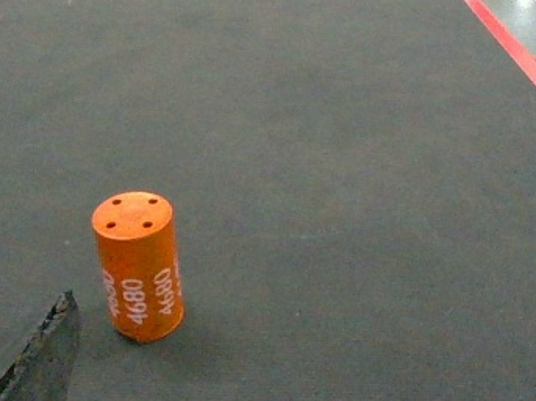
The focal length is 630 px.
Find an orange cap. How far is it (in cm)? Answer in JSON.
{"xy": [138, 266], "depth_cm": 34.1}
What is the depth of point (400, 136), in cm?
60.9
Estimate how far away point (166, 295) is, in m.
0.362
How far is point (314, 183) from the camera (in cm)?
53.0
